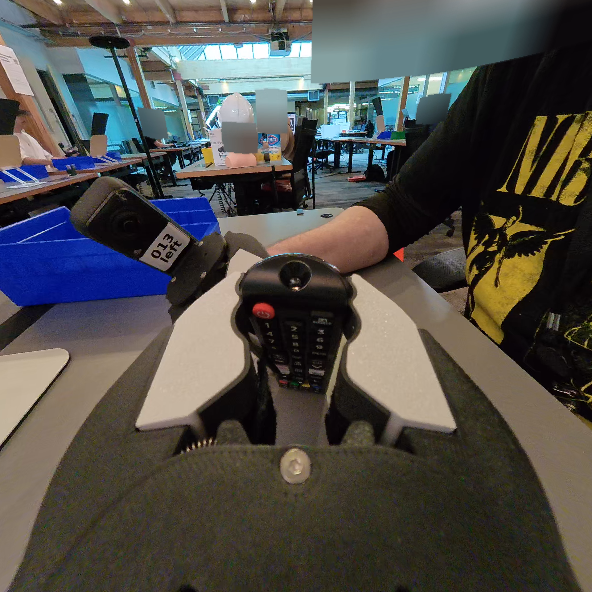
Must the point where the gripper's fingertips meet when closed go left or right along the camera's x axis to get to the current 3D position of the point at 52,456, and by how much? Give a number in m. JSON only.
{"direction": "left", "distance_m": 0.194}

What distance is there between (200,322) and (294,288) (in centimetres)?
3.8

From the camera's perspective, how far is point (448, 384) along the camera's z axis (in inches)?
2.73

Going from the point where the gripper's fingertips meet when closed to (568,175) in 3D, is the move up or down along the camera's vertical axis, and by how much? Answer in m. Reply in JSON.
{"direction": "up", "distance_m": 0.096}

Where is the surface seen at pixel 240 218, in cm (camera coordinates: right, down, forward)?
(-15.9, -22.4, 71.5)

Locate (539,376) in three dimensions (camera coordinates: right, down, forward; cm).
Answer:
(24.6, 8.1, 25.1)

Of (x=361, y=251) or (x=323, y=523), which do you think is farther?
(x=361, y=251)

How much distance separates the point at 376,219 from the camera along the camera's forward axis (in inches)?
15.05

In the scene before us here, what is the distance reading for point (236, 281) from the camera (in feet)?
0.38

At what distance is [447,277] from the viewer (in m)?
0.39

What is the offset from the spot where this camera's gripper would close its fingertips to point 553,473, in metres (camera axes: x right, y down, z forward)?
(0.178, 0.134, 0.029)

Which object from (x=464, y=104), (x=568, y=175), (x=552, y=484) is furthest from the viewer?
(x=464, y=104)

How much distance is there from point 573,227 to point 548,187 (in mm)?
46

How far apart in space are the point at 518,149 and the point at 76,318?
581mm

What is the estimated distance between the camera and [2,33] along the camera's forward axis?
13.761 feet

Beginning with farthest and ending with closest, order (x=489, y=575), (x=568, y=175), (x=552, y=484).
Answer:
(x=568, y=175) > (x=552, y=484) > (x=489, y=575)

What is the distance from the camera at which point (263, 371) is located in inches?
6.77

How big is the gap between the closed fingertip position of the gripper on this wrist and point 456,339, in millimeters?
236

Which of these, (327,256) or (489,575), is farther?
(327,256)

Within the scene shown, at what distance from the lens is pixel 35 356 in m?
0.28

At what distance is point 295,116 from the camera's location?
2.14 metres

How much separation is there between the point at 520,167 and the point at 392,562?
0.36 m

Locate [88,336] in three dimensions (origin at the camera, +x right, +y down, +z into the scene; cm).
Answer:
(-26.4, 5.2, 31.6)

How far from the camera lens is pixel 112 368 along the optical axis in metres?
0.27

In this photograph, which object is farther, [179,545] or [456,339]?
[456,339]

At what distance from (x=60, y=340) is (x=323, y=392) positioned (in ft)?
1.13

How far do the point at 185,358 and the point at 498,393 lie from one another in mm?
271
